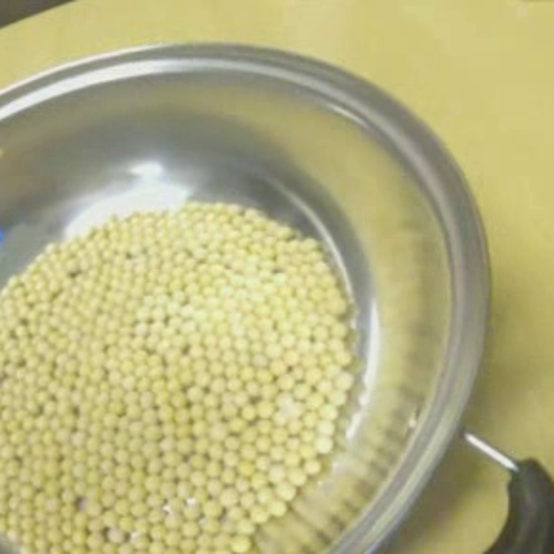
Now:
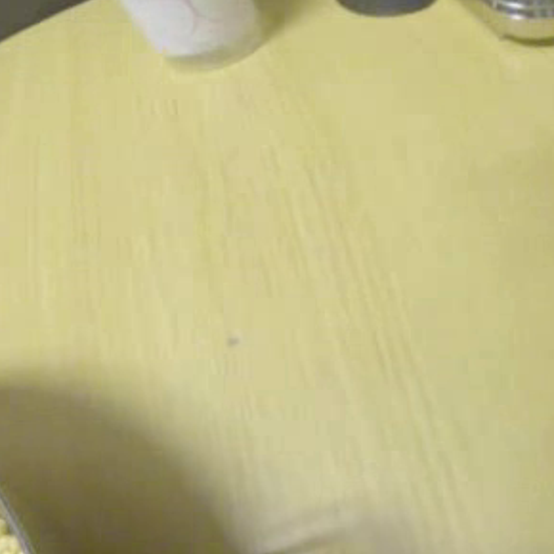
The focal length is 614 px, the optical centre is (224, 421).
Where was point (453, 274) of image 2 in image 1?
[504, 79]
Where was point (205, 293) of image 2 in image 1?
hidden
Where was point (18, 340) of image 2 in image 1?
hidden
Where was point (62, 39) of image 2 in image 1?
out of view
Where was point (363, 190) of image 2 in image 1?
[441, 47]
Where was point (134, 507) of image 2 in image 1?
hidden
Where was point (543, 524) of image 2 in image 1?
out of view
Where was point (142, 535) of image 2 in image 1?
hidden
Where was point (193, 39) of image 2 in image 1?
out of view
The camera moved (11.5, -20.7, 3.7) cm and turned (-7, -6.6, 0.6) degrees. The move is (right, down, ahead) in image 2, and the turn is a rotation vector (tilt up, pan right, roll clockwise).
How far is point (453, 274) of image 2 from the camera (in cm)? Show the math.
In image 1: (504, 79)
Lens distortion: too large to triangulate
Depth ≈ 19.7 cm
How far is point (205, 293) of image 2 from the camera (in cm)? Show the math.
In image 1: hidden, so can't triangulate
Depth ≈ 23.0 cm
